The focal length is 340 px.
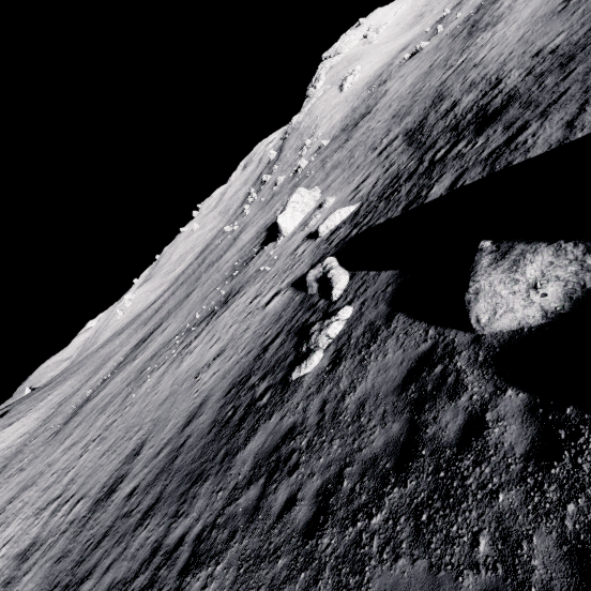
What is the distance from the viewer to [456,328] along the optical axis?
23.0ft

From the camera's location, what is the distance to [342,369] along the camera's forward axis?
9202 millimetres

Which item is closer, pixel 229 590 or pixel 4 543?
pixel 229 590

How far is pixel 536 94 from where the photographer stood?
13.1 meters

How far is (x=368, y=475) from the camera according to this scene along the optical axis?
20.0 ft

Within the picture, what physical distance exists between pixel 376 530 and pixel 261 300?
17.1m

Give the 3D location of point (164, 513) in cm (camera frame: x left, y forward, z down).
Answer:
(412, 1099, 681)

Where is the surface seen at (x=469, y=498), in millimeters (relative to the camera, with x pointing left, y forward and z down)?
(-2252, 4540, 2621)

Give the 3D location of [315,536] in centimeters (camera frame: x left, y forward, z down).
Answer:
(-34, 606, 415)

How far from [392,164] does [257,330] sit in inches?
563

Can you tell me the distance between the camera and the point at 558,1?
72.6ft

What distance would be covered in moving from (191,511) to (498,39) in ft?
122

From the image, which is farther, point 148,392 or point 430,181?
point 148,392

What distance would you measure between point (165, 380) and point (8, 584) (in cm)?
1168

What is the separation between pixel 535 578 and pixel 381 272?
8992 millimetres

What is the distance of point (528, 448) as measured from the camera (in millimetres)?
4414

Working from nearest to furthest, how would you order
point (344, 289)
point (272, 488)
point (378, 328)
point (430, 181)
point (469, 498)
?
point (469, 498) → point (272, 488) → point (378, 328) → point (344, 289) → point (430, 181)

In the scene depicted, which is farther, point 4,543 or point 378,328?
point 4,543

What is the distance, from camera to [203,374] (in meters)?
19.1

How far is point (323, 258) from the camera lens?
18.7 metres

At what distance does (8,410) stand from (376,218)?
98.5 metres

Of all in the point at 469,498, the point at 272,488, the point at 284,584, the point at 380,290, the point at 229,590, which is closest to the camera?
the point at 469,498

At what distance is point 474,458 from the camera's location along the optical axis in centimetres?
485
